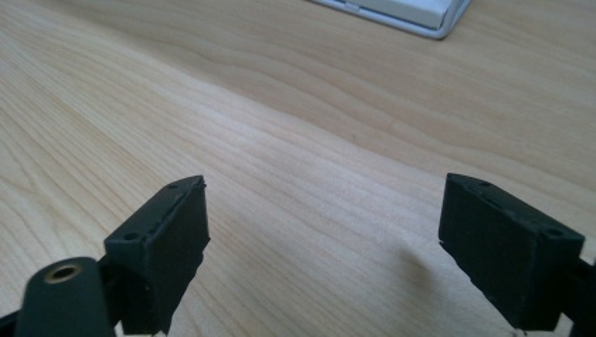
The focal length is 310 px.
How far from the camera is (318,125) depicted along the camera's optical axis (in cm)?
14.5

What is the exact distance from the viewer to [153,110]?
15.5 cm

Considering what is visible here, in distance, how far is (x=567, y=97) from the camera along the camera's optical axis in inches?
5.81

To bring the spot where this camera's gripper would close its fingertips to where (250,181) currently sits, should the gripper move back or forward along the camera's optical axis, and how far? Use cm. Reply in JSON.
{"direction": "forward", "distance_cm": 1.8}

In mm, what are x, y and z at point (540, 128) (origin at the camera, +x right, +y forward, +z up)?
(111, 139, 18)

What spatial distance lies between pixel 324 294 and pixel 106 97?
149 mm

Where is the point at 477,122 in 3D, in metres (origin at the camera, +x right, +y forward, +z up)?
(0.084, 0.142, 0.021)

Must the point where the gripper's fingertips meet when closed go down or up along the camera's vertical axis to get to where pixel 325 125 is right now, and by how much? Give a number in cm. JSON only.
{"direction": "up", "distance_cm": 2.7}

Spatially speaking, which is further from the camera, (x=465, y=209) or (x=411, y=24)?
(x=411, y=24)

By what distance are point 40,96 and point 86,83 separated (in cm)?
2.4

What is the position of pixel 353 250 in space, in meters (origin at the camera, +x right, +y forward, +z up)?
(0.021, 0.113, -0.031)

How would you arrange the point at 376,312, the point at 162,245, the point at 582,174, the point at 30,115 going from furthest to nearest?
the point at 30,115
the point at 582,174
the point at 376,312
the point at 162,245

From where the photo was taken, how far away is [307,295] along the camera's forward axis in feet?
0.35

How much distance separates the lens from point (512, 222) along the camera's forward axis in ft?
0.21

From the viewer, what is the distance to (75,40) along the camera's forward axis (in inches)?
7.56

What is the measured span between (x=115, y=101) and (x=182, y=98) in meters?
0.04

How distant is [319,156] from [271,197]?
0.093ft

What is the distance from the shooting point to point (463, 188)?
0.266 feet

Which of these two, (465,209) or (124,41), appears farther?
(124,41)

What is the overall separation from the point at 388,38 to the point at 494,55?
5.7cm

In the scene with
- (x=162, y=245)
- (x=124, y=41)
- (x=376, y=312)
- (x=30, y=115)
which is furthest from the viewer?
(x=124, y=41)

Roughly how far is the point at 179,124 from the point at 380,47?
0.388ft

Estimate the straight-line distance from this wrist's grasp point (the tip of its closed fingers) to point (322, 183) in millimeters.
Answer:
16

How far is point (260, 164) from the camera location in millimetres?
135

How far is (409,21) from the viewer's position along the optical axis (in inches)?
7.06

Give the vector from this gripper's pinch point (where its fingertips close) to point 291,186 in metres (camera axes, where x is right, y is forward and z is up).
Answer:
(-0.011, 0.016, -0.001)
